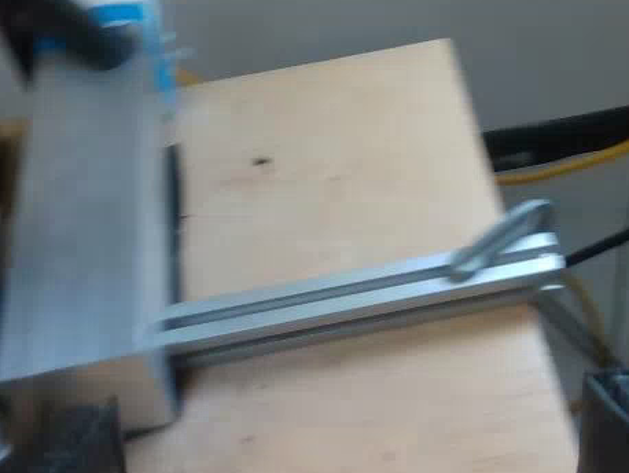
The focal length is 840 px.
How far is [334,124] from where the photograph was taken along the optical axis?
0.652 metres

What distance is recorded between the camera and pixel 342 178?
0.615 m

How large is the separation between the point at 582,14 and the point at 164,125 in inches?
35.70

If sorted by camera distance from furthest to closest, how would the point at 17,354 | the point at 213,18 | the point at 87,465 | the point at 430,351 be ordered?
the point at 213,18, the point at 430,351, the point at 17,354, the point at 87,465

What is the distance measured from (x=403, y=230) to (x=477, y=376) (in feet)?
0.405

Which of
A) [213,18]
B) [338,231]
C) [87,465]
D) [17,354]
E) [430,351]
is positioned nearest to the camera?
[87,465]

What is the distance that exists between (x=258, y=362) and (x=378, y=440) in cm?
9.2

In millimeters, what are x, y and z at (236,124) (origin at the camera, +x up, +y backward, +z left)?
(88, -666, 61)

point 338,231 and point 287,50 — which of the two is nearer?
point 338,231

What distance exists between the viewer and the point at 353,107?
2.172 feet

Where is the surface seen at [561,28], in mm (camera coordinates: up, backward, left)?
(329, -1338, -390)

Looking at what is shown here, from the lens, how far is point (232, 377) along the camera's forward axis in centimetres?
51.7

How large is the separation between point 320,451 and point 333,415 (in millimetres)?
23

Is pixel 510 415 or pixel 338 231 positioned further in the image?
pixel 338 231

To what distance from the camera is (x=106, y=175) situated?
0.533 metres

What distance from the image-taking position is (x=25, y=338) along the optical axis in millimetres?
458

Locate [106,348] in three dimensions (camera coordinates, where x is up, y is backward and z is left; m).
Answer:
(-0.060, -0.447, 0.110)

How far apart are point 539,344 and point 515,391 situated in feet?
0.117

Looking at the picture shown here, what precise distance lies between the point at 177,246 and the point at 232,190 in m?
0.063

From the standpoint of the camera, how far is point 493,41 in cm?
134.0

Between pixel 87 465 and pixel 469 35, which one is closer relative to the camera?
pixel 87 465

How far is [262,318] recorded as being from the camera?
0.508 m

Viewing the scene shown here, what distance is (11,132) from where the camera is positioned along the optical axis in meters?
0.670
